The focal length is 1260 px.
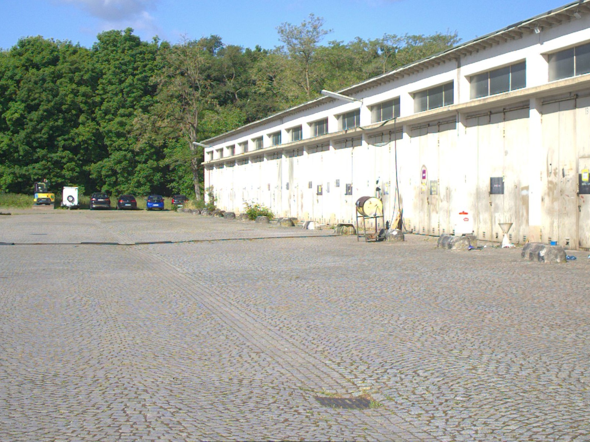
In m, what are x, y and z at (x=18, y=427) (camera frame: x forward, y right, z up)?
(8.07, -1.77, -1.31)

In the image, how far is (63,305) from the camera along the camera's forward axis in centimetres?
1697

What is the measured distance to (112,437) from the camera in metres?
7.78

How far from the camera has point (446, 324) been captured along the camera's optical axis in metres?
14.6

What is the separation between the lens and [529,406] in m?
9.37

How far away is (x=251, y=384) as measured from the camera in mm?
10372

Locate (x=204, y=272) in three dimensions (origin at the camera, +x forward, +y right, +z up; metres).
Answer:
(24.49, -1.76, -0.99)

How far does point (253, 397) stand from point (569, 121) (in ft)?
73.3

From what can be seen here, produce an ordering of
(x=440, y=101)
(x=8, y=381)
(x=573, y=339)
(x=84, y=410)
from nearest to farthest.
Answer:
(x=84, y=410) < (x=8, y=381) < (x=573, y=339) < (x=440, y=101)

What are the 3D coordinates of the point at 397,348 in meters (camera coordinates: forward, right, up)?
(12.58, 1.02, -1.27)

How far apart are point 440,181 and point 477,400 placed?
31798 millimetres

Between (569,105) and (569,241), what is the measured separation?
10.7 ft

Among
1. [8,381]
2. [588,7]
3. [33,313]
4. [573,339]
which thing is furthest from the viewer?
[588,7]

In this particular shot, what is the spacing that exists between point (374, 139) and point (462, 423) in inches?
1612

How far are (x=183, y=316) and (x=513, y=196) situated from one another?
2006 centimetres

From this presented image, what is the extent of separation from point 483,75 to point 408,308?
70.9 ft

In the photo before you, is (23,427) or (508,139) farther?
(508,139)

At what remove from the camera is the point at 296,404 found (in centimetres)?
946

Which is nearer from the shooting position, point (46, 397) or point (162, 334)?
point (46, 397)

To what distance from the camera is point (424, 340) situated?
13.1m

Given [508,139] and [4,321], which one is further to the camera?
[508,139]

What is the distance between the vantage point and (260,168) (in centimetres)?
7889

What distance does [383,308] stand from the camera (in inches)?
657
